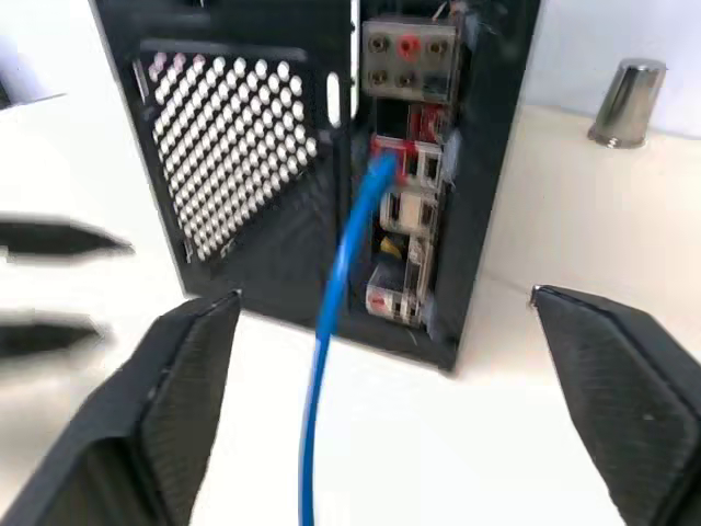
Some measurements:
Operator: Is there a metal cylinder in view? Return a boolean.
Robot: True
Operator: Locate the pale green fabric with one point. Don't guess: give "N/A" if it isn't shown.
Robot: N/A
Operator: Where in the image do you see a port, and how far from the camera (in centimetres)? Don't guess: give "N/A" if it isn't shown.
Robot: column 394, row 152, 19.0 cm
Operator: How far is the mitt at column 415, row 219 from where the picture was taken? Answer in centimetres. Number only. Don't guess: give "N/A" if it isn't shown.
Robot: N/A
